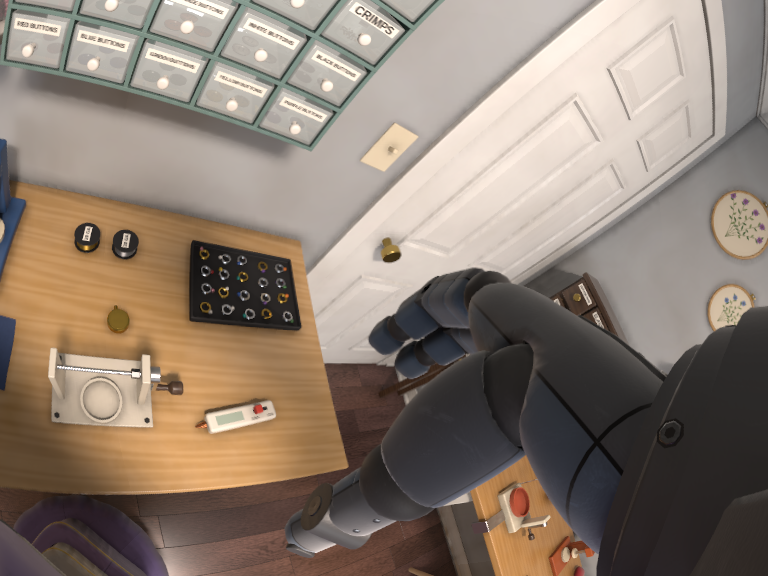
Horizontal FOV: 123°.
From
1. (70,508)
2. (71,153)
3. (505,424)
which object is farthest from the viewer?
(70,508)

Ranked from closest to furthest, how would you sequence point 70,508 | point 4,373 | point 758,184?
point 4,373
point 70,508
point 758,184

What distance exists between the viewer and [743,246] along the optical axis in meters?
0.86

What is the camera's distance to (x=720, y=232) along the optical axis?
0.94 m

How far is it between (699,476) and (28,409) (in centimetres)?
64.4

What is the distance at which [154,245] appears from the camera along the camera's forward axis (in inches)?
23.79

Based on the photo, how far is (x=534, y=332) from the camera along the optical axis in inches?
2.83

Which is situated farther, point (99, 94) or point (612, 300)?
point (612, 300)

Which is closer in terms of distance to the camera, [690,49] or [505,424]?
[505,424]

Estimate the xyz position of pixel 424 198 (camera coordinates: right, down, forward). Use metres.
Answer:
(0.101, -0.223, 0.868)

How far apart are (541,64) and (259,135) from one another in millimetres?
561

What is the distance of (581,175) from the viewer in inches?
36.66

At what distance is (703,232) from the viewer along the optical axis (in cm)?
100.3

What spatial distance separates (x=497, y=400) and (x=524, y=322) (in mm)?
21

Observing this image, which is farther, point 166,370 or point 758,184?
point 758,184

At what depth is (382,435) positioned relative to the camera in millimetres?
1797

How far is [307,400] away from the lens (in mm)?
670

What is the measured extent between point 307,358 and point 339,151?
430mm

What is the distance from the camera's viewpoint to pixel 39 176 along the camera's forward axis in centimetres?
44.3

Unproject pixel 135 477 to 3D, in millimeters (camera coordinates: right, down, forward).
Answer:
(-369, 281, 387)

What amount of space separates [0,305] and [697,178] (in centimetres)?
208.7

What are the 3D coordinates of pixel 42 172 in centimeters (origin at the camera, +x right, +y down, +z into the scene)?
(-66.5, -22.5, 44.1)

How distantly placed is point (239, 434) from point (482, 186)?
790 millimetres
